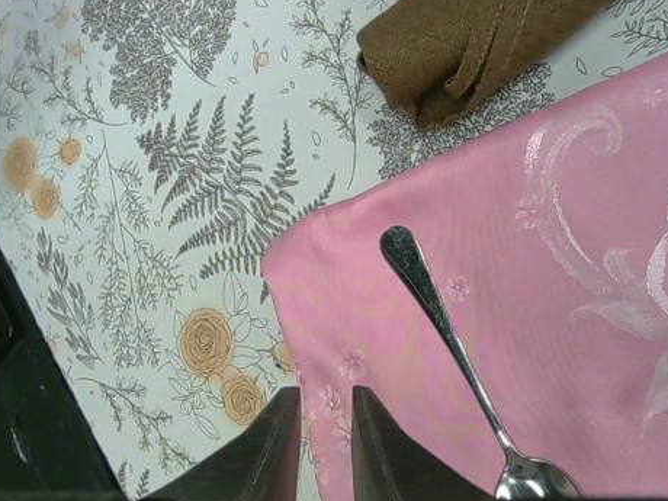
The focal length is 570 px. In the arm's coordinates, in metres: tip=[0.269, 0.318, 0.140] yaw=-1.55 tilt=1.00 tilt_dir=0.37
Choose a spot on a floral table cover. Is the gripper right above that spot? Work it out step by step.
Floral table cover: pixel (144, 122)
Going straight down, the gripper lands at: (456, 376)
Gap right in the picture ≈ -0.194 m
Gap up in the picture ≈ 0.152 m
Picture right, in the arm's axes = (cos(yaw), sin(yaw)) = (cos(-1.55), sin(-1.55)) = (0.021, -1.000)
Picture up, in the arm's axes = (-sin(yaw), cos(yaw)) = (1.000, 0.021)
Move = gap right * picture right + gap up * picture up = -0.194 * (0.021, -1.000) + 0.152 * (1.000, 0.021) = (0.148, 0.197) m
New position = tip + move = (0.269, 0.318) + (0.148, 0.197) = (0.417, 0.515) m
Length of the move = sqrt(0.148^2 + 0.197^2) = 0.246 m
Lined up (within 0.02 m)? 0.246 >= 0.02, so no
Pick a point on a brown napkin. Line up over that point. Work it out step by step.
Brown napkin: pixel (466, 29)
Going straight down, the gripper lands at: (456, 376)
Gap right in the picture ≈ 0.012 m
Gap up in the picture ≈ 0.145 m
Picture right, in the arm's axes = (cos(yaw), sin(yaw)) = (cos(-1.55), sin(-1.55)) = (0.021, -1.000)
Picture up, in the arm's axes = (-sin(yaw), cos(yaw)) = (1.000, 0.021)
Move = gap right * picture right + gap up * picture up = 0.012 * (0.021, -1.000) + 0.145 * (1.000, 0.021) = (0.145, -0.009) m
New position = tip + move = (0.269, 0.318) + (0.145, -0.009) = (0.414, 0.309) m
Length of the move = sqrt(0.145^2 + (-0.009)^2) = 0.145 m
Lined up before moving (within 0.02 m)? 0.145 >= 0.02, so no
